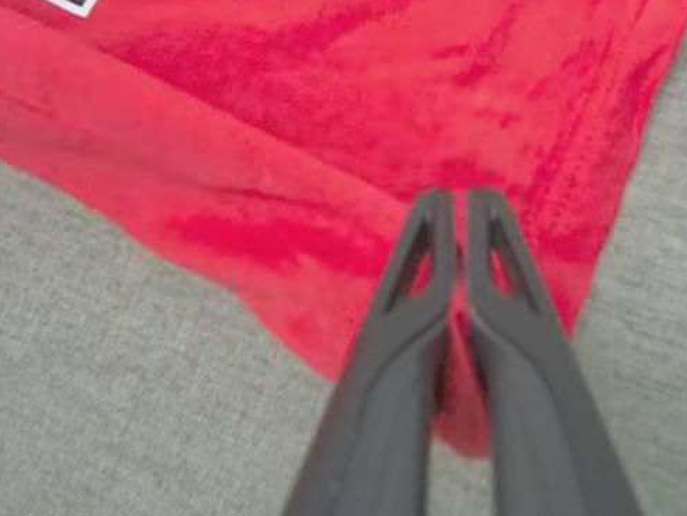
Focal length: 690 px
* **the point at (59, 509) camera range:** 17.3cm
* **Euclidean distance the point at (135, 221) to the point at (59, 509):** 6.7cm
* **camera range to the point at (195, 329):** 17.0cm
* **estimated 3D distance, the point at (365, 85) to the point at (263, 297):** 5.5cm
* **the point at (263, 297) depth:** 16.2cm
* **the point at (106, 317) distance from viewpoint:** 17.7cm
